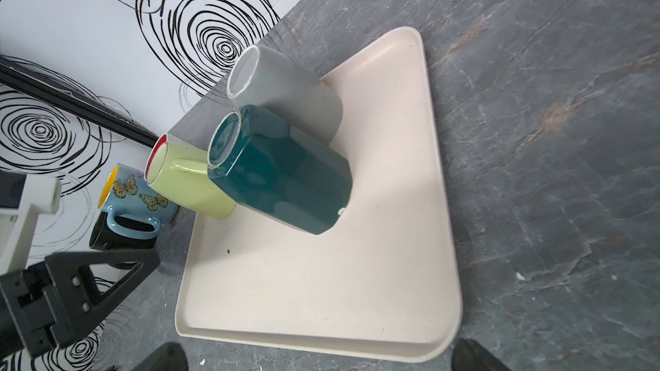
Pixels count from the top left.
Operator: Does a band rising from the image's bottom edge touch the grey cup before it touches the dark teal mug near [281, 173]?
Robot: no
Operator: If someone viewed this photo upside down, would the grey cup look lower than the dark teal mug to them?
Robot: yes
